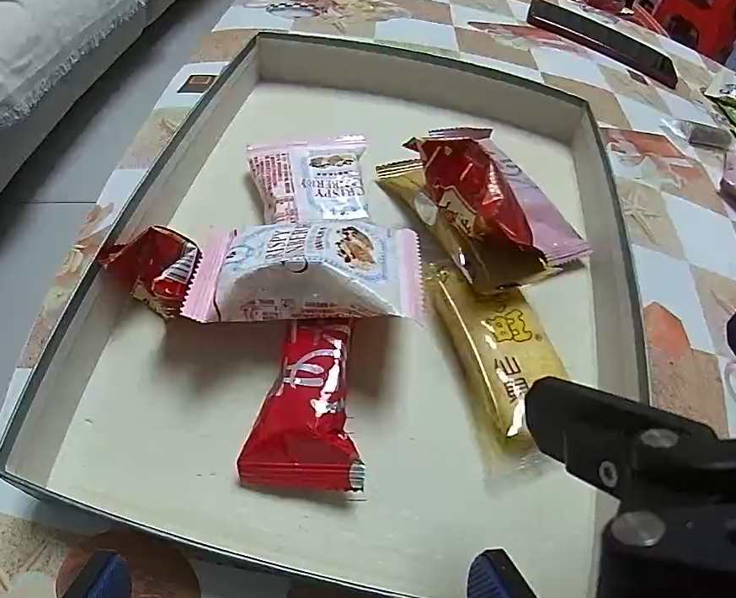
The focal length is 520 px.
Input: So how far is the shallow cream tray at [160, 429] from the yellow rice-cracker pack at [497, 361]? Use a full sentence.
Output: The direct distance between the shallow cream tray at [160, 429] and the yellow rice-cracker pack at [497, 361] works out to 0.124 metres.
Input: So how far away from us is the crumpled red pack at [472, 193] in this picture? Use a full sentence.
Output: The crumpled red pack at [472, 193] appears at a camera distance of 0.197 metres.
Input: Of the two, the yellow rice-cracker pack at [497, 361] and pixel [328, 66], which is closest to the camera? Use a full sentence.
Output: Of the yellow rice-cracker pack at [497, 361] and pixel [328, 66], the camera is closer to the yellow rice-cracker pack at [497, 361].
